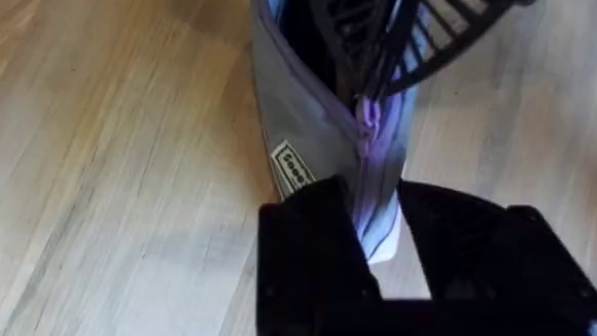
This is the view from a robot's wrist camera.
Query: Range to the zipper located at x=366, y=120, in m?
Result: Roughly 0.178 metres
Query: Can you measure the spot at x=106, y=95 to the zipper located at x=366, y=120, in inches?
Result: Roughly 8.5 inches
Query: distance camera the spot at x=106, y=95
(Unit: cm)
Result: Roughly 28.7 centimetres
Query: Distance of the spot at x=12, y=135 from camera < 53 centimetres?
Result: Yep
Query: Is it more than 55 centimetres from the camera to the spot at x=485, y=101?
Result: Nope
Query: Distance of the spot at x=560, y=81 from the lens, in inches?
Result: Roughly 12.3 inches
